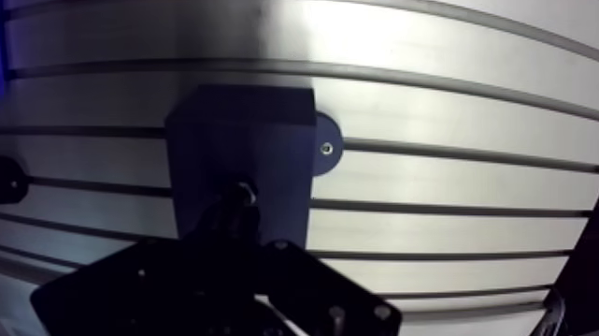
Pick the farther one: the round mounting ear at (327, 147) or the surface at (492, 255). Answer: The farther one is the surface at (492, 255).
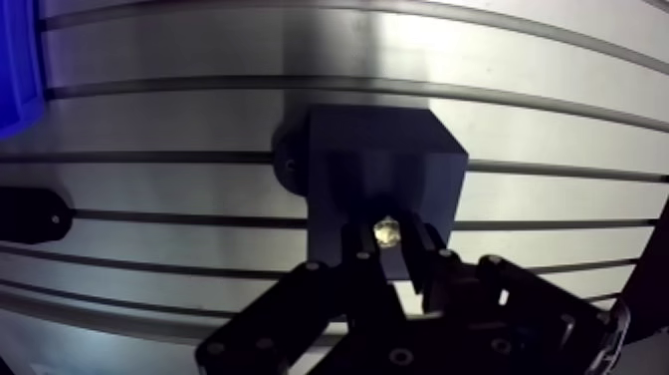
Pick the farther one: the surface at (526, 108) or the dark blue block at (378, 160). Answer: The farther one is the surface at (526, 108).
